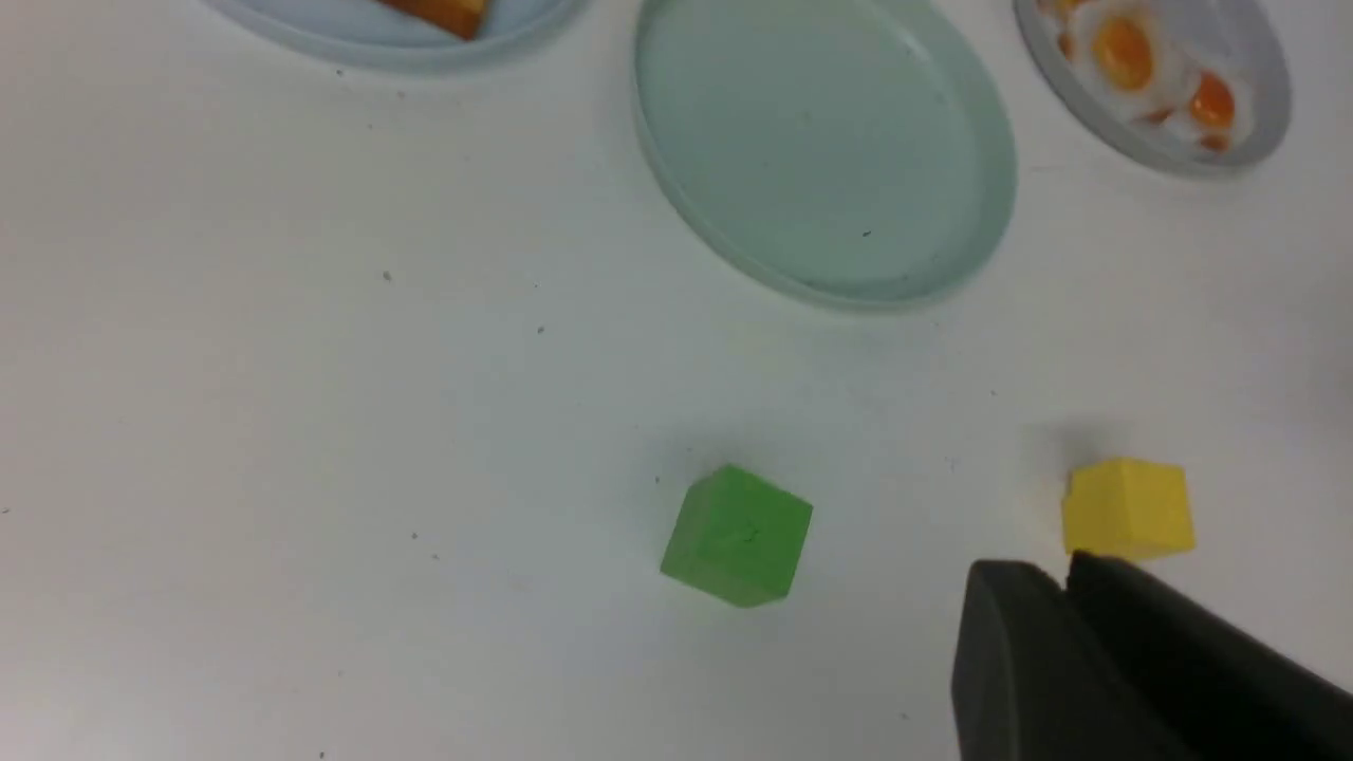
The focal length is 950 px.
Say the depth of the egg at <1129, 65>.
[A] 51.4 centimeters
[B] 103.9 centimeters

A

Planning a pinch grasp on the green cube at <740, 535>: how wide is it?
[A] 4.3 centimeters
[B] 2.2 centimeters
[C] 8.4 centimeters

A

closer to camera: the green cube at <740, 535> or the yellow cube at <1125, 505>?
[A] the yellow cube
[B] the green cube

B

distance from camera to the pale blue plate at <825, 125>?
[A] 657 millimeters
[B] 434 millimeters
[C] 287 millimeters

B

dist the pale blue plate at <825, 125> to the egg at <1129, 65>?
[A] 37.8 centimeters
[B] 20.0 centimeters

B

